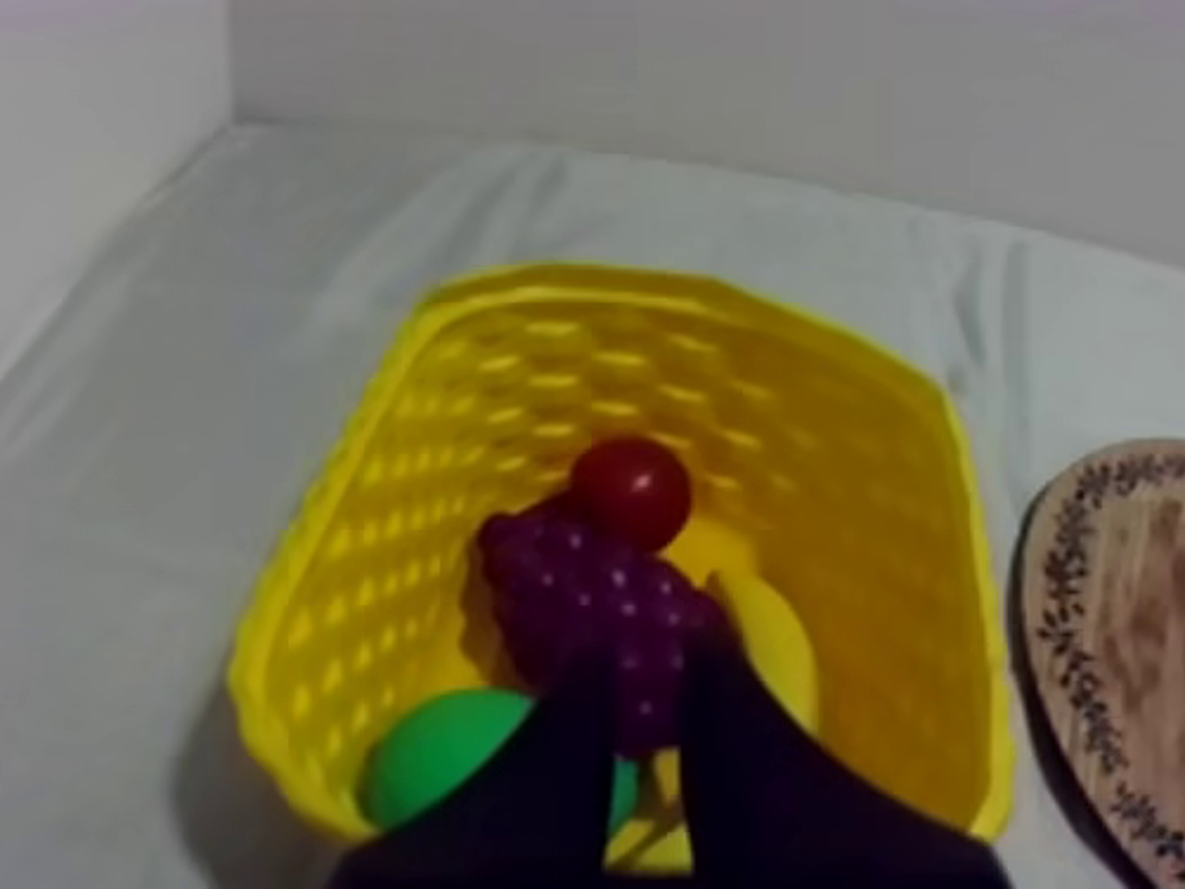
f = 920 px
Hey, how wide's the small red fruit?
4.7 cm.
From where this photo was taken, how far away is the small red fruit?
33.9 cm.
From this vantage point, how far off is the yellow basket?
32.1 cm.
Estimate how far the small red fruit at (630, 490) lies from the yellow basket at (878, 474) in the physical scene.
9.1 cm.
